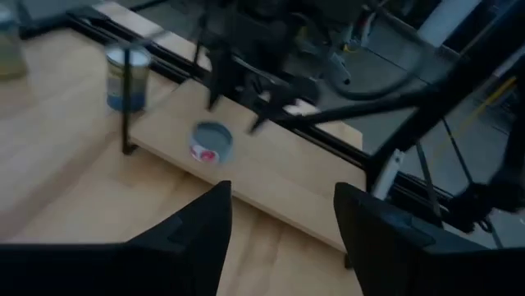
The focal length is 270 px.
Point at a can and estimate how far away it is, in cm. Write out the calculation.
Location: (212, 139)
Edge pixels: (211, 122), (211, 163)
Size in the image = 163 − 122 = 41 px
Physical size ≈ 6.2 cm
Depth = focal length × physical size / size in the image = 270 × 6.2 / 41 = 40.8 cm
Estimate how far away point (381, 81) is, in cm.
340.0
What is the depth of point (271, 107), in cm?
33.7
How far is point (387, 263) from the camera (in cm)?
7.0
